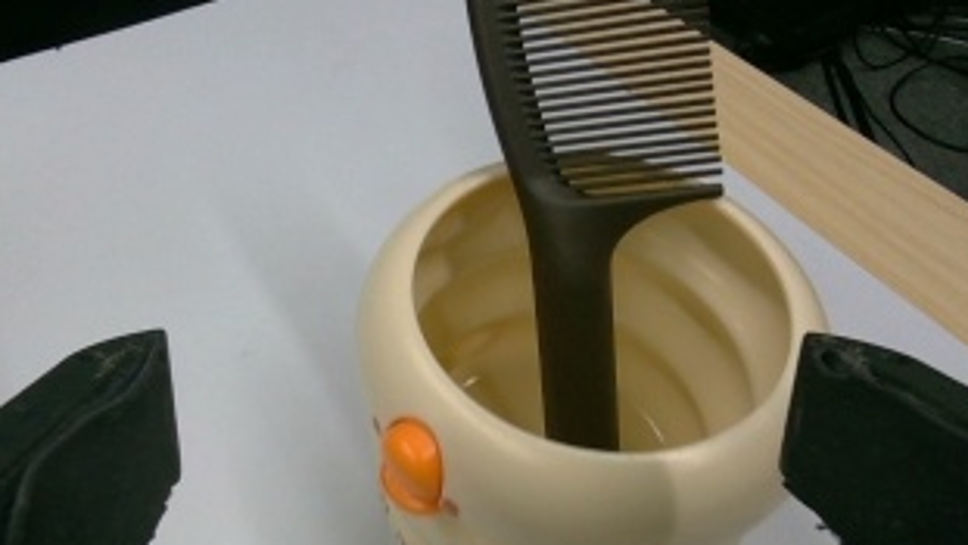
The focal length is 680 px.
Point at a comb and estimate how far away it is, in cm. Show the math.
Pixel: (586, 14)
Opposite edges: (520, 199), (719, 184)
Apparent span = √((719 - 520)² + (199 - 184)²) = 200 px
Real span ≈ 4.5 cm
Depth = focal length · real span / apparent span = 680 · 4.5 / 200 = 15.3 cm
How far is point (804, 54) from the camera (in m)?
1.42
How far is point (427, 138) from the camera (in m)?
0.33
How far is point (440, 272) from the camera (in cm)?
17.9
